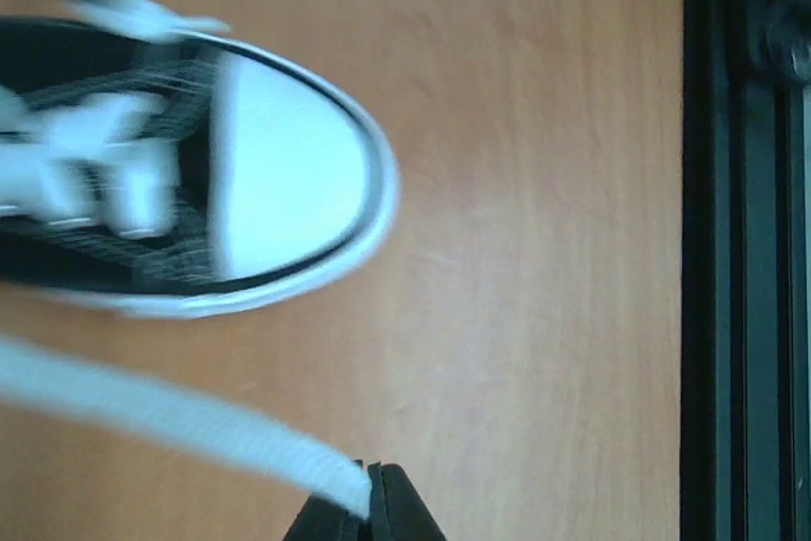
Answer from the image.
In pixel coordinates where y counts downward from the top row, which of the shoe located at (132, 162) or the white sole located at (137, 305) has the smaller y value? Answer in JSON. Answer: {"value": "the shoe"}
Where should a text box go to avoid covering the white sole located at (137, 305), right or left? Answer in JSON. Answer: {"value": "right"}
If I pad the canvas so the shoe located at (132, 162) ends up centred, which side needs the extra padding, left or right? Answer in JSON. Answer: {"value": "left"}
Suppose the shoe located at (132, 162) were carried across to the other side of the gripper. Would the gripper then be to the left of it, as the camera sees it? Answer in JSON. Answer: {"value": "yes"}
